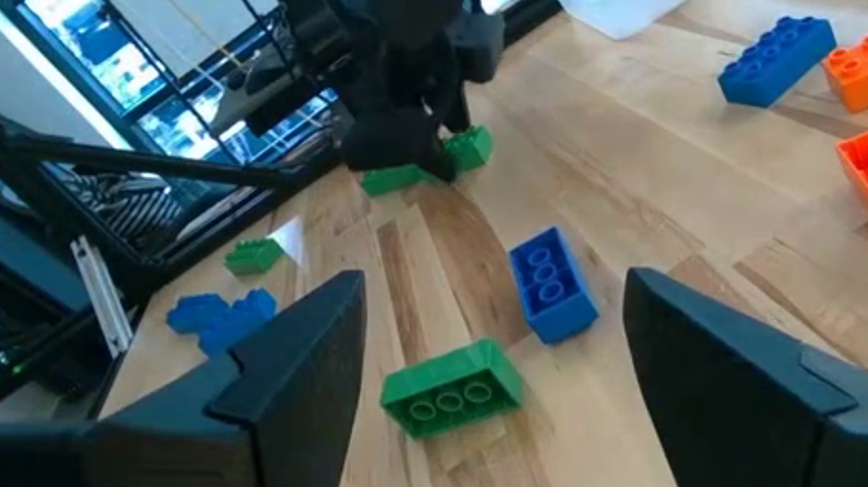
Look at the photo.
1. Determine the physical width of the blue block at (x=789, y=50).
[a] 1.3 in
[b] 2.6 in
[a] 1.3 in
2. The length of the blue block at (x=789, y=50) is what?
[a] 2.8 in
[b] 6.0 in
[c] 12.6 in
[a] 2.8 in
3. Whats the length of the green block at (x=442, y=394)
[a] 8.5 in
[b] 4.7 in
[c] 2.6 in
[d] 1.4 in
[c] 2.6 in
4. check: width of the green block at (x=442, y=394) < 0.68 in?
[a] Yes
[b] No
[b] No
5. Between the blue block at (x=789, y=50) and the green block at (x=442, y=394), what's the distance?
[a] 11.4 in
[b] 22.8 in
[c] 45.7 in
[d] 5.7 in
[a] 11.4 in
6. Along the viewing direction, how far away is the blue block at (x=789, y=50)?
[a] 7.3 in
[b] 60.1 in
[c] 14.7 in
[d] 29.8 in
[c] 14.7 in
